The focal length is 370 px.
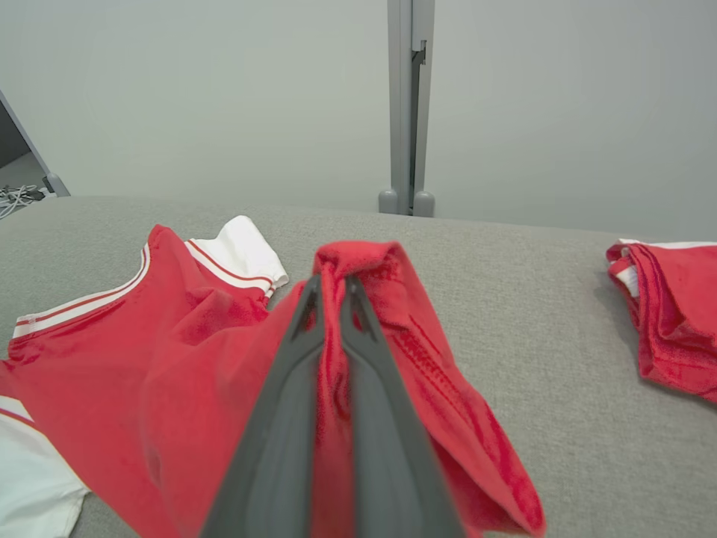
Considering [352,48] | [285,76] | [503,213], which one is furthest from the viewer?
[503,213]

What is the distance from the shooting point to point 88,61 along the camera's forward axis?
0.704 metres

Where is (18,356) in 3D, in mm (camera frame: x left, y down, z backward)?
(286, 73, -285)

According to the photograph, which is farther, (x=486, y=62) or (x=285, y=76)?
(x=285, y=76)

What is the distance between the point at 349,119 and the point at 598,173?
0.419 m

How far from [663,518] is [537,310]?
15.1 cm

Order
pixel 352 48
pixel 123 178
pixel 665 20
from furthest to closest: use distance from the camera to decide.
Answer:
pixel 123 178
pixel 352 48
pixel 665 20

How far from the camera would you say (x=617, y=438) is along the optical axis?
22.8 centimetres

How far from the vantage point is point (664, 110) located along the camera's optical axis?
51.5 centimetres

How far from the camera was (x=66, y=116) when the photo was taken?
2.674ft

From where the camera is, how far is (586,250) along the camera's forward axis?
0.371 meters

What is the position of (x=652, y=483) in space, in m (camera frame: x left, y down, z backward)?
(-0.166, 0.121, -0.208)

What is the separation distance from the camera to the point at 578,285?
329 mm

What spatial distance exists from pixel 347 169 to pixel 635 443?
1.982ft

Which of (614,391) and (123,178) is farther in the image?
(123,178)

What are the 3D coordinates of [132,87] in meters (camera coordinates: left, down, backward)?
(0.465, -0.374, -0.718)

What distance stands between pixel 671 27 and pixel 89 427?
74.5 centimetres

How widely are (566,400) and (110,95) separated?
0.954 metres

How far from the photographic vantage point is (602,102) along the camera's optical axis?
0.530 meters

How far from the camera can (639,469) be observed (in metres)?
0.214

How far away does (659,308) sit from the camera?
0.829 feet

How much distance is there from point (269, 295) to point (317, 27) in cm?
47.1

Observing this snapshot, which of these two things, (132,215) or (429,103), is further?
(429,103)
